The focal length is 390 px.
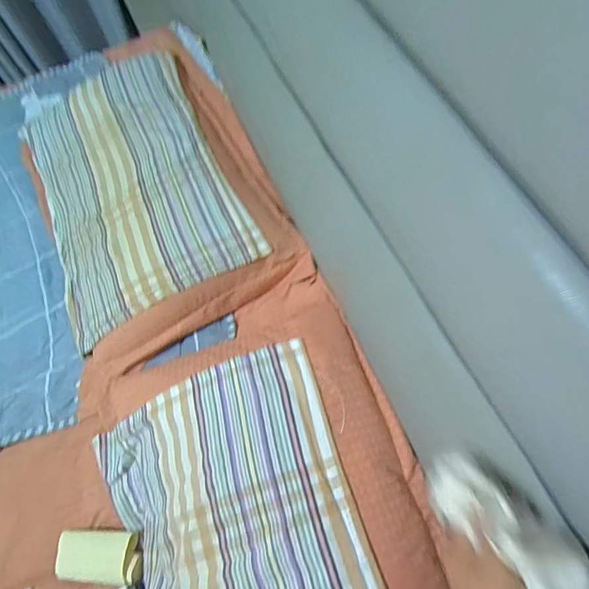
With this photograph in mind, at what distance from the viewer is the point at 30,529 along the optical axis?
26.43 inches

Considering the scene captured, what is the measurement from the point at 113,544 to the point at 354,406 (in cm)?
48.6

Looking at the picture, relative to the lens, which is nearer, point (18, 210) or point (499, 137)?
point (499, 137)

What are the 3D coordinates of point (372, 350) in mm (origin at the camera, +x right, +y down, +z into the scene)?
(129, 93, 644)

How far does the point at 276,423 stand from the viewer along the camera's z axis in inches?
22.32

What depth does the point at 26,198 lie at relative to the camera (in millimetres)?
992

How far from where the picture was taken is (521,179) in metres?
0.32

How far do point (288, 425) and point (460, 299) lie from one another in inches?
11.70

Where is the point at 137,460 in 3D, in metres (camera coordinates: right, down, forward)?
(-0.269, 0.284, 0.664)

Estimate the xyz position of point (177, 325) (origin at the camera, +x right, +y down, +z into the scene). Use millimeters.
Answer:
(-221, 58, 727)

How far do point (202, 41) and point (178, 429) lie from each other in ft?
3.50

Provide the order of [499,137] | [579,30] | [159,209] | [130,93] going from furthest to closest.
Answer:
1. [130,93]
2. [159,209]
3. [499,137]
4. [579,30]

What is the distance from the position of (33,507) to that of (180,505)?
316 mm

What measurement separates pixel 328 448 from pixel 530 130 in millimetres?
446

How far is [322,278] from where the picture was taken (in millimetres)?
729

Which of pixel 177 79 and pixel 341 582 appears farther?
pixel 177 79

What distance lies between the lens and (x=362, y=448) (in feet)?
1.84

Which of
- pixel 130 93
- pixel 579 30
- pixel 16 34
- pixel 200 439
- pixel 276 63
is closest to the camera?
pixel 579 30

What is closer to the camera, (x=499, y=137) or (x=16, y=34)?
(x=499, y=137)

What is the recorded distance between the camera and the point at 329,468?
0.54 metres

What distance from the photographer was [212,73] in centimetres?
106.2

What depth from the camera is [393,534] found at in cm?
51.2

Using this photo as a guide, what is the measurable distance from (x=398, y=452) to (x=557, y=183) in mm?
445
